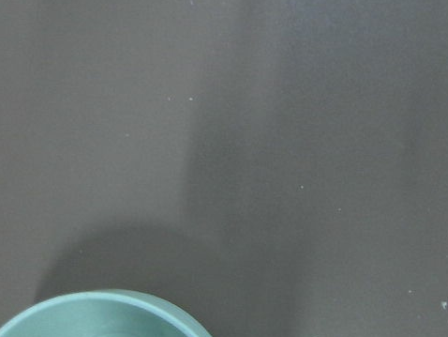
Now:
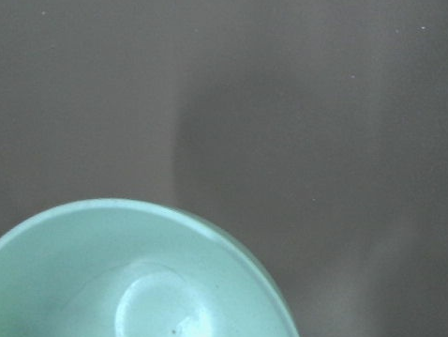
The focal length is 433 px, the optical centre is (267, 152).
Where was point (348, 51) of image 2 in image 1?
[124, 110]
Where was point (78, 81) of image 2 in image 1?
out of view
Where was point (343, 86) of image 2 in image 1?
[118, 143]
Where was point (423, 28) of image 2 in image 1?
[191, 99]
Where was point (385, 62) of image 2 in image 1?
[157, 125]
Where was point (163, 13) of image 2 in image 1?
out of view
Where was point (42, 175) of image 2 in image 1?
out of view
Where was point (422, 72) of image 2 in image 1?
[188, 138]
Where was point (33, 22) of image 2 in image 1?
out of view
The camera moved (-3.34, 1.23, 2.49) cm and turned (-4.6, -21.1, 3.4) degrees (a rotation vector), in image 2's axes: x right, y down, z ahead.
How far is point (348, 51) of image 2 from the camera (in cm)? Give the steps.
Match in image 1: (124, 110)
Lens distortion: small
With the camera's turn undone = (124, 110) rotated by (4.6, 21.1, -3.4) degrees = (285, 81)
Parallax in x = 285 - 348 = -63 px
Pixels from centre = 285 - 267 = 18 px
Depth = (focal length * move right - pixels from centre * move ahead) / parallax = (433 * (-3.34) - 18 * 2.49) / (-63) = (-1446.22 - 44.82) / (-63) = -1491.04 / (-63) = 23.7 cm
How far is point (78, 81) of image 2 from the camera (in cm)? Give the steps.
Match in image 1: out of view, so can't triangulate
Estimated depth: about 32.6 cm
